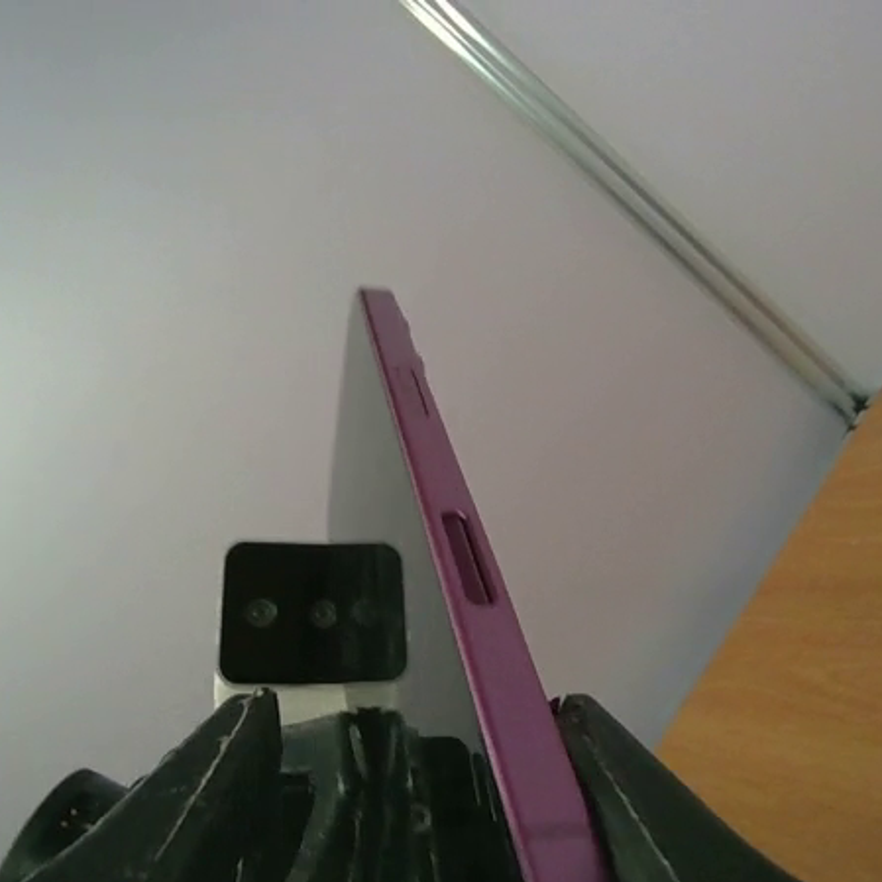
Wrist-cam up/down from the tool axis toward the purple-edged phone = Up.
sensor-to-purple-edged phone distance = 8 cm.
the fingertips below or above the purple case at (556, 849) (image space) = Above.
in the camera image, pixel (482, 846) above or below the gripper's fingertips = Below.
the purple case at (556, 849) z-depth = 6 cm.
